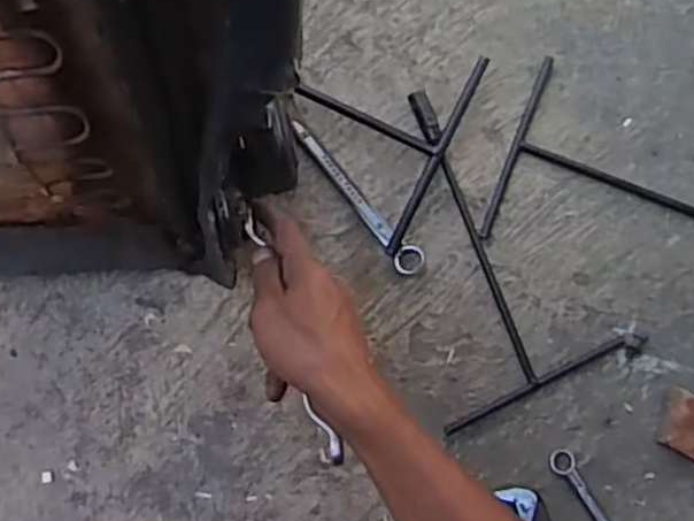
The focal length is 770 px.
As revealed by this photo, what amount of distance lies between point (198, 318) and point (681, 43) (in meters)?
0.51

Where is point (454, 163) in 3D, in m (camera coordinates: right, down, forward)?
(0.099, -0.087, 0.691)

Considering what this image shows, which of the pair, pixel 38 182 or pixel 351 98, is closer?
pixel 38 182

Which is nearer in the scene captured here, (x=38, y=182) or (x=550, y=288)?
(x=38, y=182)

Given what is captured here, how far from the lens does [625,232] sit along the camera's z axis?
679 mm

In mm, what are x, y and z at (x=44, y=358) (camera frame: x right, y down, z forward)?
(-252, 82, 663)

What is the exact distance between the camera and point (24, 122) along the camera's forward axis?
1.475 ft

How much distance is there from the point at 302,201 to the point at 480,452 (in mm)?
268

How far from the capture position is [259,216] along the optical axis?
0.55 metres

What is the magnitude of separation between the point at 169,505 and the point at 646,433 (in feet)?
1.35

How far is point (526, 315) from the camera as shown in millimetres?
670

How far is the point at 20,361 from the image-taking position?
0.66m

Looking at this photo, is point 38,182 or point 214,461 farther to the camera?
point 214,461

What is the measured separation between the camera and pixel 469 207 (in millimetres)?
682

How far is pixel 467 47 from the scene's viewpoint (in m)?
0.71

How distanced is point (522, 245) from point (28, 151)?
1.328 feet

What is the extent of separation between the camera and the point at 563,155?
0.69m

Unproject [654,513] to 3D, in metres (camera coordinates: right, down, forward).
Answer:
(0.266, 0.218, 0.641)

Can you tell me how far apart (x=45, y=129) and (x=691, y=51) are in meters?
0.57

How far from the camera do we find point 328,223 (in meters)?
0.68

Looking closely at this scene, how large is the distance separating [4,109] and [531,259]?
434 millimetres
